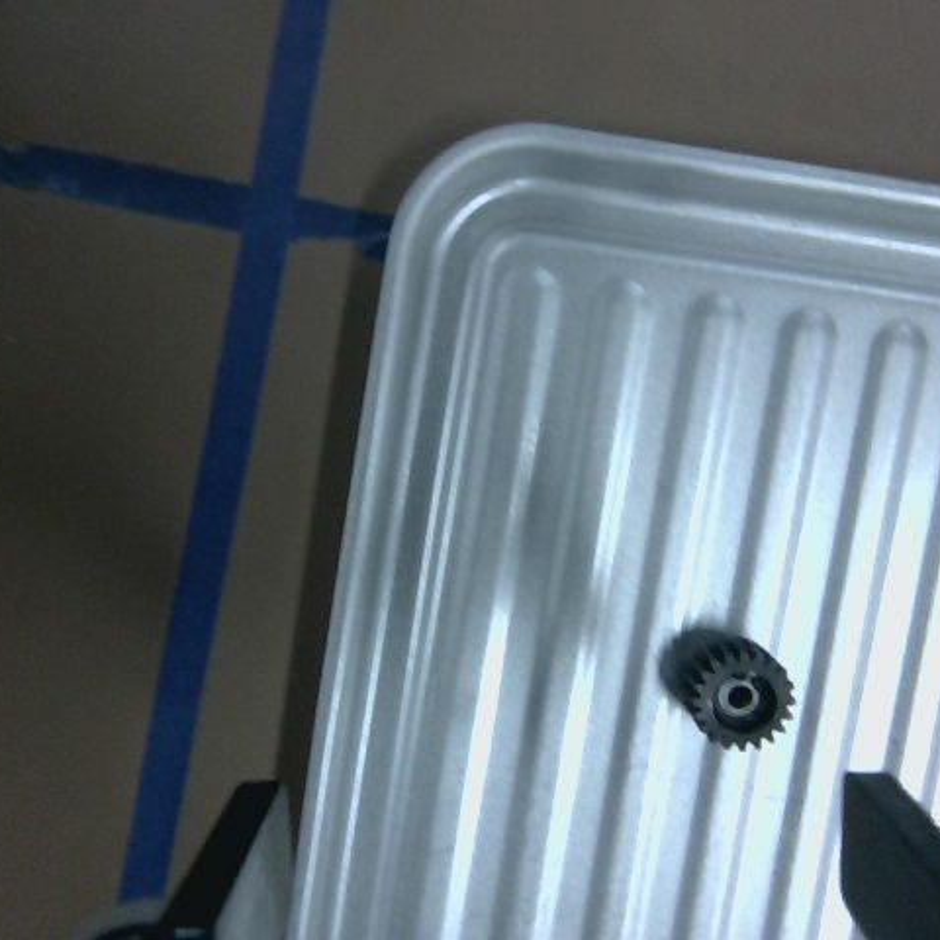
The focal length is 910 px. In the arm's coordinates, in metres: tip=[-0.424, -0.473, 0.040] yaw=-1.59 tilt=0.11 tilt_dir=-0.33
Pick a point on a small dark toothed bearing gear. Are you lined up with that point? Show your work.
Small dark toothed bearing gear: pixel (729, 684)
Spot straight below the gripper: (540, 732)
Gap right in the image ≈ 0.040 m
Gap up in the image ≈ 0.012 m
Image right, in the arm's axes = (cos(yaw), sin(yaw)) = (cos(-1.59), sin(-1.59)) = (-0.019, -1.000)
Image up, in the arm's axes = (-sin(yaw), cos(yaw)) = (1.000, -0.019)
Move = gap right × image right + gap up × image up = 0.040 × (-0.019, -1.000) + 0.012 × (1.000, -0.019) = (0.011, -0.040) m
New position = tip + move = (-0.424, -0.473) + (0.011, -0.040) = (-0.413, -0.513) m
Length of the move = √(0.011² + (-0.040)²) = 0.041 m
Lined up (within 0.02 m)? 0.041 ≥ 0.02, so no
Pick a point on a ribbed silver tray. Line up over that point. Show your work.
Ribbed silver tray: pixel (782, 402)
Spot straight below the gripper: (540, 732)
Gap right in the image ≈ 0.054 m
Gap up in the image ≈ 0.071 m
Image right, in the arm's axes = (cos(yaw), sin(yaw)) = (cos(-1.59), sin(-1.59)) = (-0.019, -1.000)
Image up, in the arm's axes = (-sin(yaw), cos(yaw)) = (1.000, -0.019)
Move = gap right × image right + gap up × image up = 0.054 × (-0.019, -1.000) + 0.071 × (1.000, -0.019) = (0.070, -0.055) m
New position = tip + move = (-0.424, -0.473) + (0.070, -0.055) = (-0.354, -0.528) m
Length of the move = √(0.070² + (-0.055)²) = 0.089 m
Lined up to begin with (within 0.02 m)? 0.089 ≥ 0.02, so no
